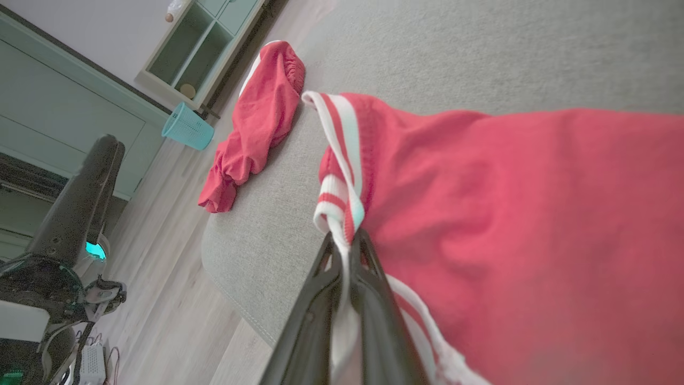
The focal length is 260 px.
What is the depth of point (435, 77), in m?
0.194
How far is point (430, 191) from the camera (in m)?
0.120
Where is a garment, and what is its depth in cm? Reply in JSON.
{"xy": [516, 207], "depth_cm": 10.8}
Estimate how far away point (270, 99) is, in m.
0.319
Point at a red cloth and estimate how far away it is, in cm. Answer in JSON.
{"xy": [269, 97], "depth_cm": 32.1}
